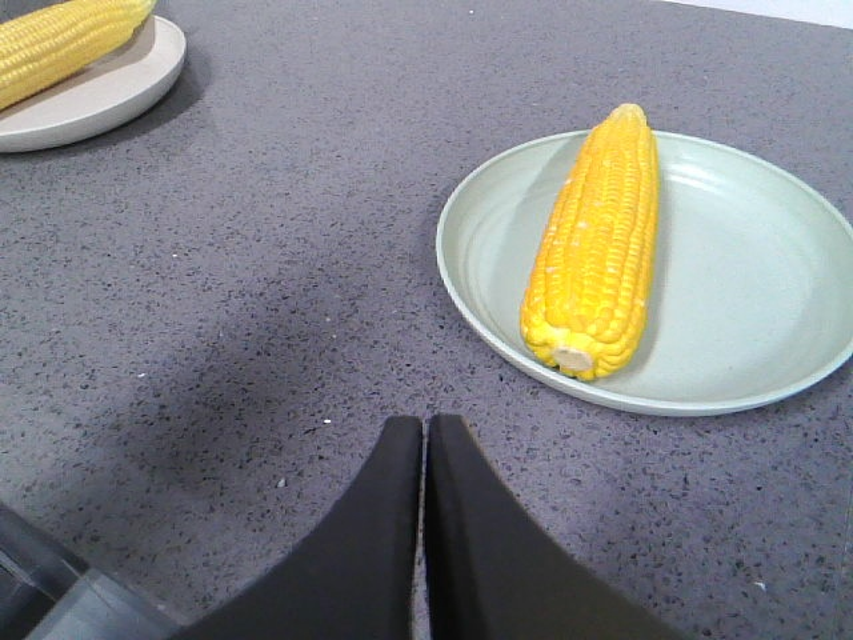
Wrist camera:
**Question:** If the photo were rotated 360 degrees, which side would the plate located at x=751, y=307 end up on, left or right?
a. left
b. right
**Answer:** b

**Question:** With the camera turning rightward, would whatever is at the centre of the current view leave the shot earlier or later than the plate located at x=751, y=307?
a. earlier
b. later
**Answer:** a

